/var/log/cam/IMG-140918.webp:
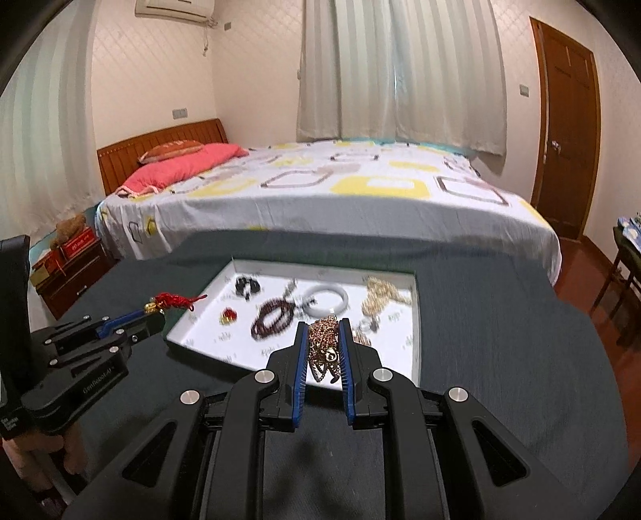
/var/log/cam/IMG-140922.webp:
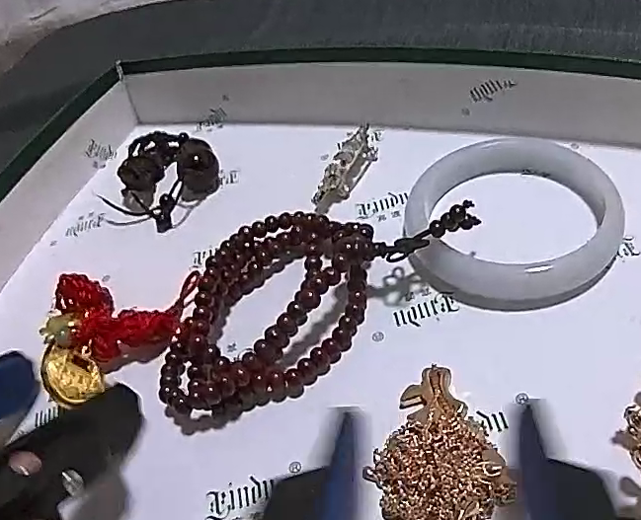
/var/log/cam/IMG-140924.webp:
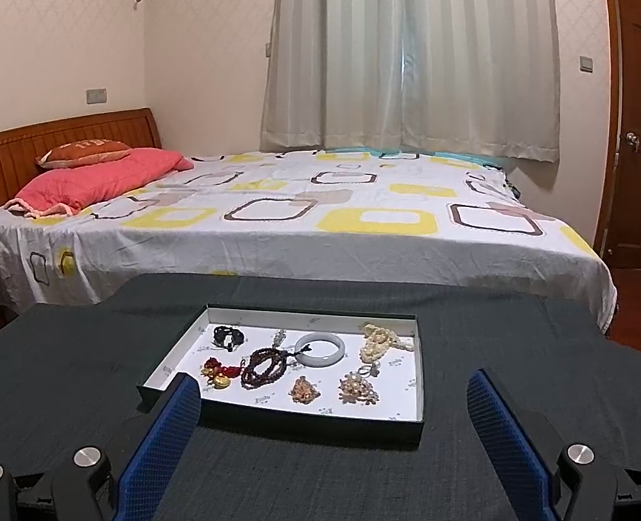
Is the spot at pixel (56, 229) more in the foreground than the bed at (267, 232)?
Nope.
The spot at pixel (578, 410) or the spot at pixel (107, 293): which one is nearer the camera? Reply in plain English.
The spot at pixel (578, 410), it seems.
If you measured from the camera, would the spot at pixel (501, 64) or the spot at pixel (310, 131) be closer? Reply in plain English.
Pretty sure it's the spot at pixel (501, 64).
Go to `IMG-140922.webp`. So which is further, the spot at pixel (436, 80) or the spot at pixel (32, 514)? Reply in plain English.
the spot at pixel (436, 80)
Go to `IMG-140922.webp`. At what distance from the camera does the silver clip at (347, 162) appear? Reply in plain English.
Roughly 21.9 centimeters.
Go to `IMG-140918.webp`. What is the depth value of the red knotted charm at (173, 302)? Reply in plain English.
18.0 centimeters.
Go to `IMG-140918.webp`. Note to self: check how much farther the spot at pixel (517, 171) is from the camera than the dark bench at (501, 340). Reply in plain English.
Just about 115.1 centimeters.
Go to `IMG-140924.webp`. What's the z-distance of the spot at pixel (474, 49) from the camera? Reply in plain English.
166.6 centimeters or so.
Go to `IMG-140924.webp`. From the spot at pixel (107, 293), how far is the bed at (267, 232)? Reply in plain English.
Roughly 51.2 centimeters in a straight line.
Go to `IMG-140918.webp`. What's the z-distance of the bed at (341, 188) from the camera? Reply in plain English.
The depth is 62.6 centimeters.
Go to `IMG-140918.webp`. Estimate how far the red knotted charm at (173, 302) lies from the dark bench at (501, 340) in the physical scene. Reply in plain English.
Straight line: 39.8 centimeters.
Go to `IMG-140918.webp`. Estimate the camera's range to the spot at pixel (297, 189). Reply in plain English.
It's roughly 66.5 centimeters from the lens.
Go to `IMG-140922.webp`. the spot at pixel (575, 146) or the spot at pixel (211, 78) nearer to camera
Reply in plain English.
The spot at pixel (575, 146).
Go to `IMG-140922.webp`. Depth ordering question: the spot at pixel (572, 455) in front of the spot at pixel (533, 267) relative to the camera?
Yep.
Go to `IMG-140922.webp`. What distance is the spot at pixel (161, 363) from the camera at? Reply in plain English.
It's roughly 17.8 centimeters from the lens.
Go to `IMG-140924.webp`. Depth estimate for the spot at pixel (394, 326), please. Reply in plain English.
That's 53.4 centimeters.
